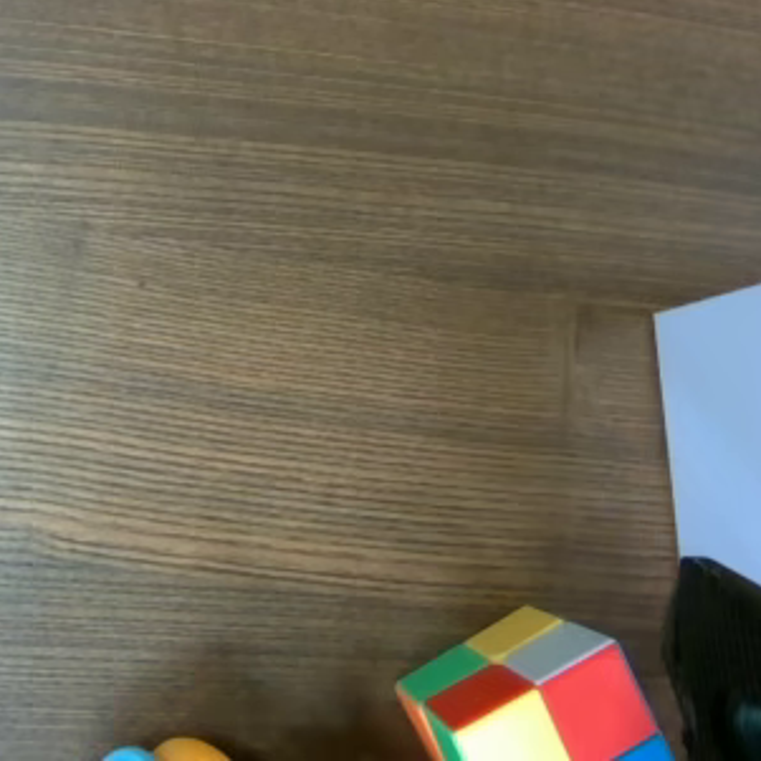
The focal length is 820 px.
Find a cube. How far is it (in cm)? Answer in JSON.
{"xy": [524, 696], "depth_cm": 20.2}
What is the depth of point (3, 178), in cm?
25.9
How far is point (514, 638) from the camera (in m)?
0.235
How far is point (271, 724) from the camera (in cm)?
24.0
